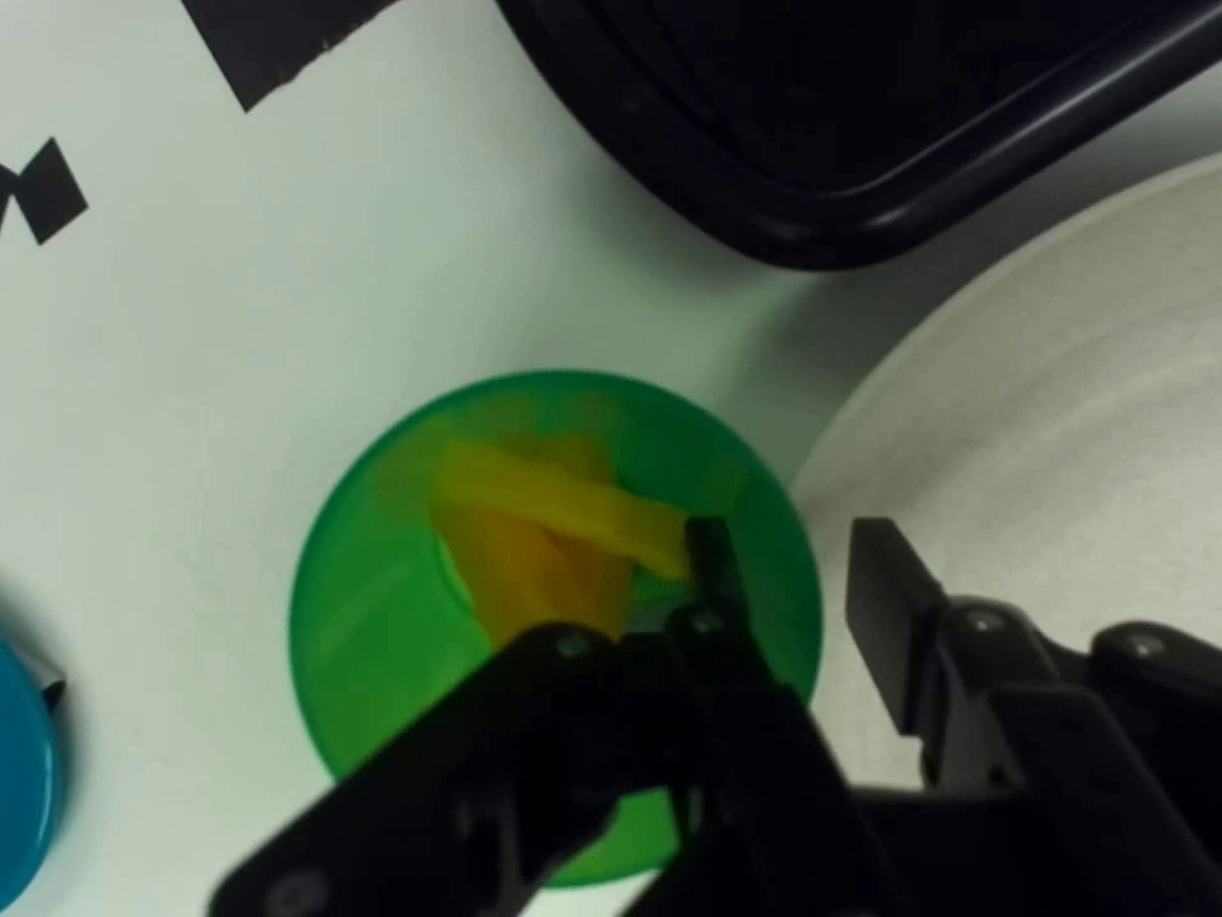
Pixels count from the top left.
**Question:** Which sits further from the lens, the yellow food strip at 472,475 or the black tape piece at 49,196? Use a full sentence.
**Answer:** For the black tape piece at 49,196 versus the yellow food strip at 472,475, the deeper object is the black tape piece.

